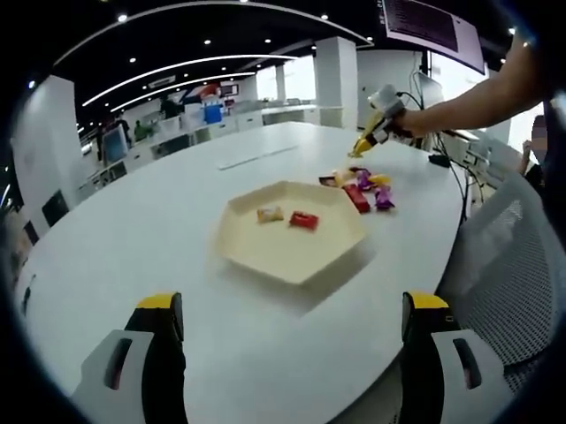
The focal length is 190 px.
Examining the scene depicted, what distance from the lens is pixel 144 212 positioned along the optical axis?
0.364 meters

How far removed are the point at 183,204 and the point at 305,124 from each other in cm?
96.8

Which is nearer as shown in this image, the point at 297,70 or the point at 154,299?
the point at 154,299

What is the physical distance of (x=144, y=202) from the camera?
1.344 feet

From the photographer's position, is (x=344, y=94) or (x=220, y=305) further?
(x=344, y=94)

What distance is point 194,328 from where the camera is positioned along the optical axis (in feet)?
0.509

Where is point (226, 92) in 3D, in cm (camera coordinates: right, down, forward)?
(-180.2, -344.7, 421.9)

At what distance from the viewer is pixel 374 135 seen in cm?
39.2

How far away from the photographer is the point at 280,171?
0.474 metres

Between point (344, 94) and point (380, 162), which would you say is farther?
point (344, 94)

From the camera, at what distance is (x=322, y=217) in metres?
0.296

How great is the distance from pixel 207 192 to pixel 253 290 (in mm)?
301

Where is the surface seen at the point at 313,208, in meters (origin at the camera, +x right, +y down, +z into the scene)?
(0.039, -0.011, 0.318)

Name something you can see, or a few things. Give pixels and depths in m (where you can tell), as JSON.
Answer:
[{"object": "cream hexagonal tray", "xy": [265, 256], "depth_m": 0.237}, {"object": "red-wrapped candy", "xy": [303, 220], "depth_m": 0.276}, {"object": "mesh chair", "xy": [508, 256]}]

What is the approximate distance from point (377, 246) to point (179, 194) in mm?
458

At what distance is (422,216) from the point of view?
0.284 meters

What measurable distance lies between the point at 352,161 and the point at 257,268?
1.450 ft

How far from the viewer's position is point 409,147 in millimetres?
678
